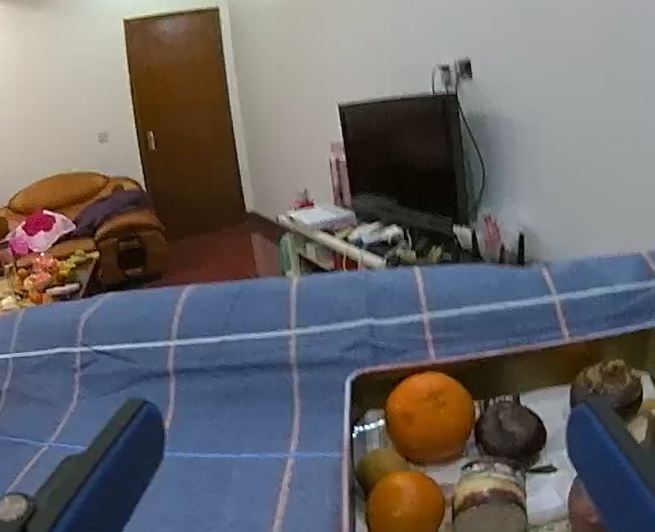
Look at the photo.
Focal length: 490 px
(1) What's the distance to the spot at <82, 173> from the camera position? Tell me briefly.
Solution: It's about 361cm away.
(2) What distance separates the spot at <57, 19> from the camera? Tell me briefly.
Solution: 343cm from the camera.
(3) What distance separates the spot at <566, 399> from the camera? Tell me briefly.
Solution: The camera is 26cm from the spot at <566, 399>.
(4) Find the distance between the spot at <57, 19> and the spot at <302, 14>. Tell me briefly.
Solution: About 250cm, straight-line.
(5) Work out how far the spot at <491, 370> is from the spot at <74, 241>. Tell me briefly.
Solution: Best guess: 338cm.
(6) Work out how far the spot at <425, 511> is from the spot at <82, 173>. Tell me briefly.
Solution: My estimate is 410cm.
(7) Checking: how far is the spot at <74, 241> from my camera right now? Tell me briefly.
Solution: Around 306cm.
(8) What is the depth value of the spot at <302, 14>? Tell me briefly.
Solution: 266cm or so.
